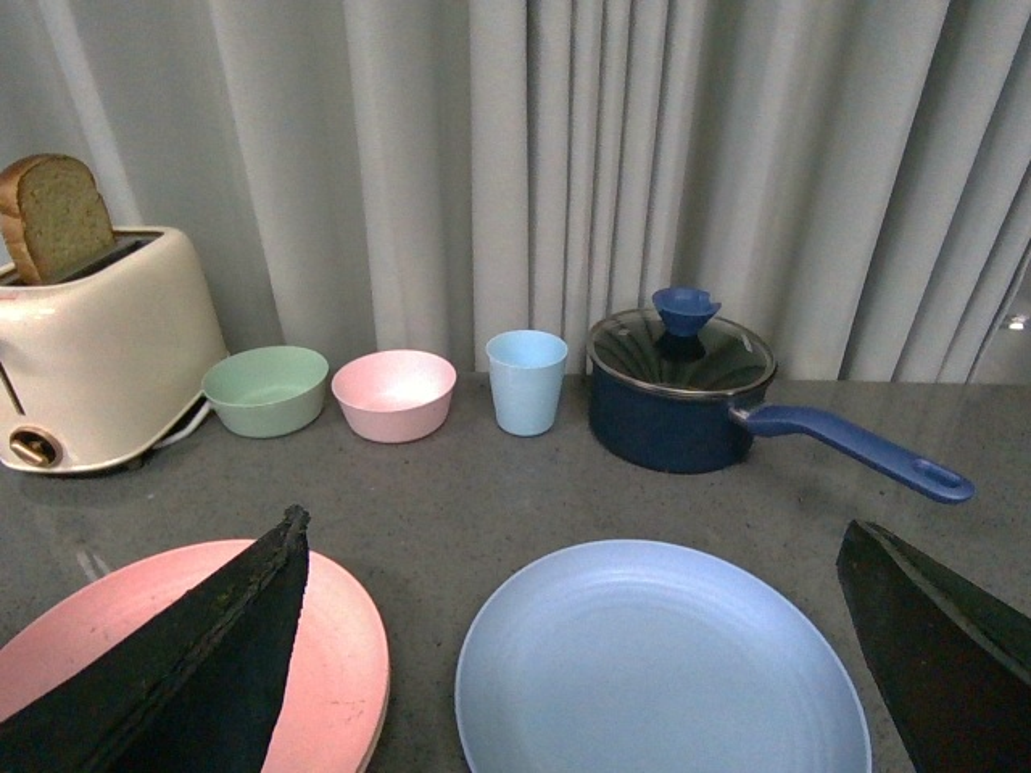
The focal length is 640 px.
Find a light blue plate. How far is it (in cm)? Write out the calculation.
Position in the image: (661, 669)
Endpoints: (459, 656), (836, 656)
Size in pixels = 836 − 459 = 377 px
Physical size ≈ 22.3 cm
Distance from the camera = focal length × physical size ÷ size in pixels = 640 × 22.3 ÷ 377 = 37.9 cm
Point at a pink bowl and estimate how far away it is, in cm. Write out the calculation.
Position in the image: (393, 395)
Endpoints: (335, 396), (451, 396)
Size in pixels = 451 − 335 = 116 px
Physical size ≈ 11.0 cm
Distance from the camera = focal length × physical size ÷ size in pixels = 640 × 11.0 ÷ 116 = 60.7 cm
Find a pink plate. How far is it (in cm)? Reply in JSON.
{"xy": [339, 644], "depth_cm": 38.6}
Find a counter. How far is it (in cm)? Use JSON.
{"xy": [484, 483], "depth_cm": 55.5}
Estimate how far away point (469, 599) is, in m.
0.445
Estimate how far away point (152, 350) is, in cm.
56.9
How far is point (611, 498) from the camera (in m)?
0.542
